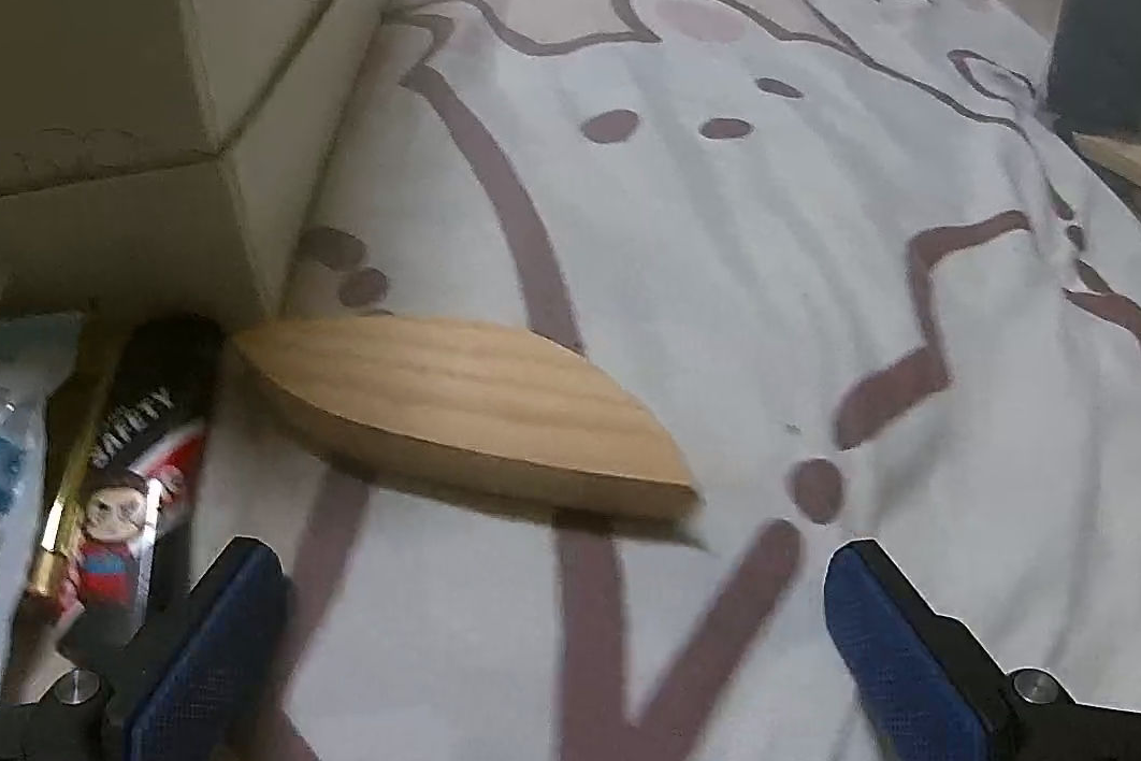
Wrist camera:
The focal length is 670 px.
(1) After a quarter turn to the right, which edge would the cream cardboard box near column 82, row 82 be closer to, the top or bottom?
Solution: top
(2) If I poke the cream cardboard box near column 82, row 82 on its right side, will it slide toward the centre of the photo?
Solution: no
